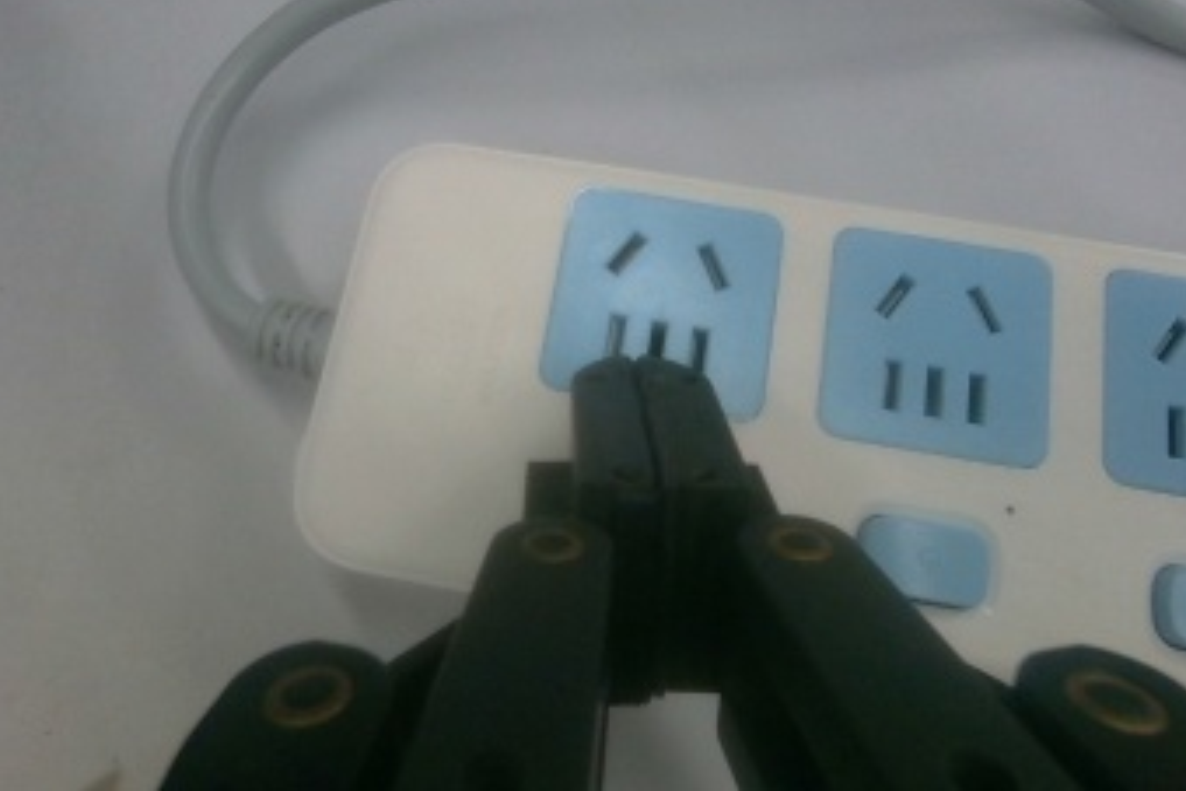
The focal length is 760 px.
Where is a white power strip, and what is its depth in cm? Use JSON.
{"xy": [439, 411], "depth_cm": 11.6}
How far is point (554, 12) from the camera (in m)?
0.169
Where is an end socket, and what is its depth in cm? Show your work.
Pixel: (659, 313)
Edge pixels: (555, 283), (773, 318)
Apparent size = sqrt((773 - 555)**2 + (318 - 283)**2) = 221 px
Real size ~ 3.5 cm
Distance from the camera = focal length * real size / apparent size = 760 * 3.5 / 221 = 12.0 cm
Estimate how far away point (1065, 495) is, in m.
0.111
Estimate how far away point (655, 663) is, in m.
0.080
